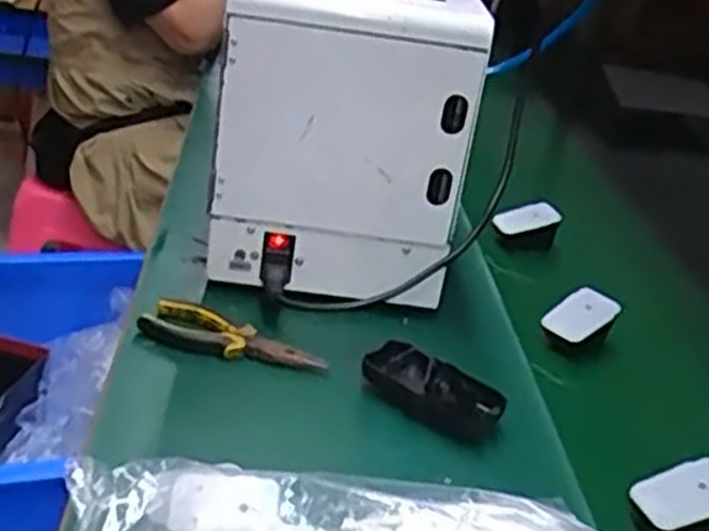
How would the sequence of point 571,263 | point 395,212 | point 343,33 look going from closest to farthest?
point 343,33 → point 395,212 → point 571,263

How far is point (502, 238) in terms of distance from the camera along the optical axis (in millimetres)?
1049

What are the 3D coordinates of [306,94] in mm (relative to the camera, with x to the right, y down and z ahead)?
(-40, -141, 744)

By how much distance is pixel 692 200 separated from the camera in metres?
2.05

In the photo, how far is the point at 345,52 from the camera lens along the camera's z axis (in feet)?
2.37

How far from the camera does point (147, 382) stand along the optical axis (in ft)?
2.35

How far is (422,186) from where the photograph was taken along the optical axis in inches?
30.86

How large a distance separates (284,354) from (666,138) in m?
1.32

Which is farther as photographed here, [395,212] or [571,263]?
[571,263]

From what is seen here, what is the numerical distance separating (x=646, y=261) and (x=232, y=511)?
27.21 inches

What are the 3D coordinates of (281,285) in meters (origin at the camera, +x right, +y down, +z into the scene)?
(-0.066, 0.018, 0.828)

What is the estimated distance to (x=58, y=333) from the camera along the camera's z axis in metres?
1.03

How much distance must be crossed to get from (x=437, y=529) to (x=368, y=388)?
21.1cm

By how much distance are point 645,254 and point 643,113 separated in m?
0.73

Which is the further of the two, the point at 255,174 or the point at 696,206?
the point at 696,206

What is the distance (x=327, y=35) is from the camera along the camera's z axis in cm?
71.7

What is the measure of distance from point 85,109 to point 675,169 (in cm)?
121.3

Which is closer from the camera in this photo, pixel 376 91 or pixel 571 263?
pixel 376 91

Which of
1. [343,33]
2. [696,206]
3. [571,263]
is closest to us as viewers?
[343,33]

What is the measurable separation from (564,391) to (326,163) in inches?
13.70

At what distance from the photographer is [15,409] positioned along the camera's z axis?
3.106ft

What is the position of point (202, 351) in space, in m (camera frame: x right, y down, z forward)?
(-0.124, 0.070, 0.741)

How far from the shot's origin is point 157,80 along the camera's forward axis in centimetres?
146.3
